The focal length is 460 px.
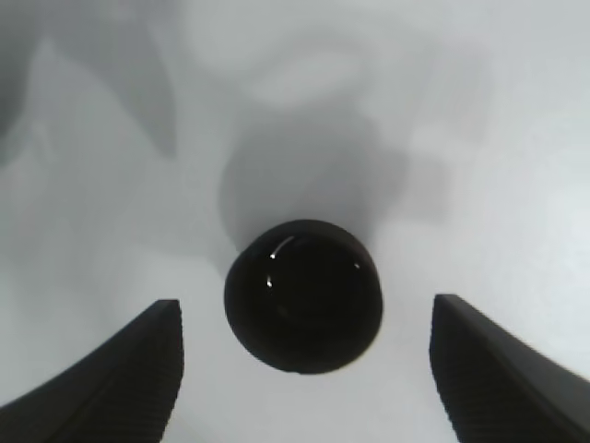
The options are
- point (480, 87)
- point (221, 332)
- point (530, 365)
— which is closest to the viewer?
point (530, 365)

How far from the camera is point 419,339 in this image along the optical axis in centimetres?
17.4

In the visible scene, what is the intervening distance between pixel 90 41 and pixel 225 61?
5.2 cm

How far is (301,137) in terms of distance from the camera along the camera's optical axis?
0.537 feet

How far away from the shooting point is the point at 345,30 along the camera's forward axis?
15.1cm

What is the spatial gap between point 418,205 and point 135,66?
4.44 inches

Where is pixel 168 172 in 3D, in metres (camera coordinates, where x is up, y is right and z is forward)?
(0.013, -0.049, 0.178)

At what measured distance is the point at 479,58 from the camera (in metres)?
0.15

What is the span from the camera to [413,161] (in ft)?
0.52

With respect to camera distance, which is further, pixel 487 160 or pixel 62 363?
pixel 62 363

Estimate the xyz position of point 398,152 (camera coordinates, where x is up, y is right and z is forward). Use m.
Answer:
(0.018, 0.036, 0.159)

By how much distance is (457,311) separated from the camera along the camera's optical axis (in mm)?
104

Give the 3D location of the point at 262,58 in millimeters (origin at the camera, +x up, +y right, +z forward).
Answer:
(50, -11, 159)

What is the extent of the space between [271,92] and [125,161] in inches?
2.53

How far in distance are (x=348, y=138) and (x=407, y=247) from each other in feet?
0.15

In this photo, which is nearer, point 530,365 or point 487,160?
point 530,365

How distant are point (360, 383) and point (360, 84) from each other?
0.12m

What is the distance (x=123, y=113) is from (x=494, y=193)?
0.14m

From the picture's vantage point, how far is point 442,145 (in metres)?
0.15

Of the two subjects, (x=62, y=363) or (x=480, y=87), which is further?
(x=62, y=363)

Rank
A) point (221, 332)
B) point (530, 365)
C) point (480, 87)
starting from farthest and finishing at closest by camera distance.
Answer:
point (221, 332) → point (480, 87) → point (530, 365)

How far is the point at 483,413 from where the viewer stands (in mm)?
91

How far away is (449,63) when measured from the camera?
0.15 meters
